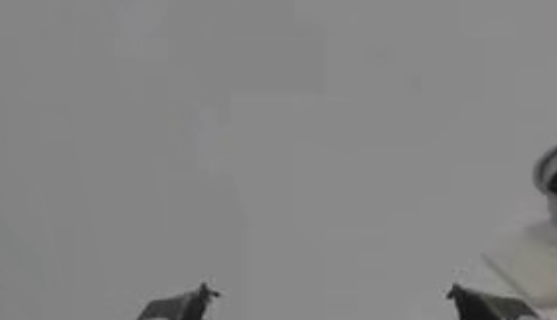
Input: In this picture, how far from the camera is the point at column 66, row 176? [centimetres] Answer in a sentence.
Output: From where the picture was taken, the point at column 66, row 176 is about 65.4cm away.
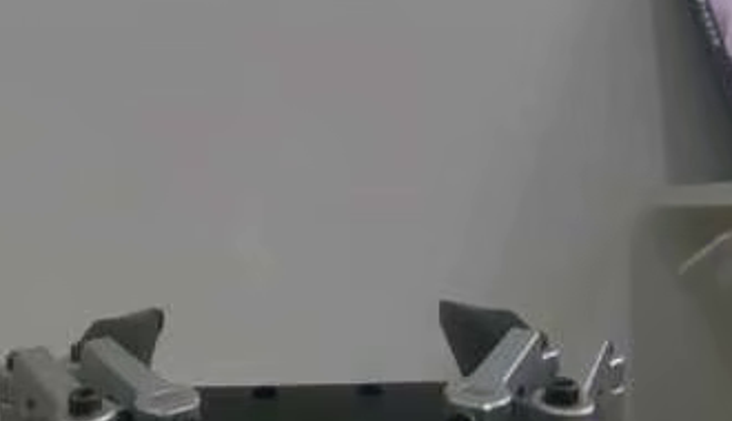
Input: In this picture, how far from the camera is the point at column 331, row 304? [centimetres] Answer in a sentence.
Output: From where the picture was taken, the point at column 331, row 304 is about 64.4cm away.
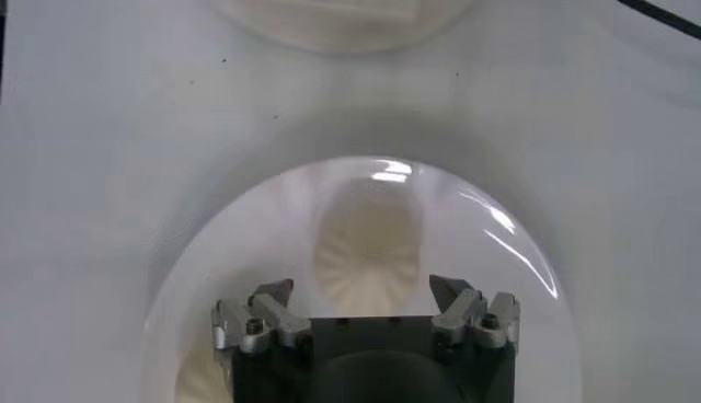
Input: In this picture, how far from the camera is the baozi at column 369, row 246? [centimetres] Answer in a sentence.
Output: From where the picture was taken, the baozi at column 369, row 246 is about 25.8cm away.
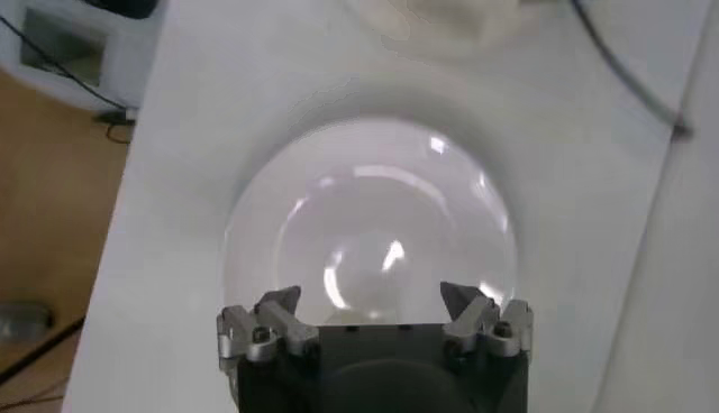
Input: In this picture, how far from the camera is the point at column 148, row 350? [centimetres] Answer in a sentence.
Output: From where the picture was taken, the point at column 148, row 350 is about 38.5cm away.
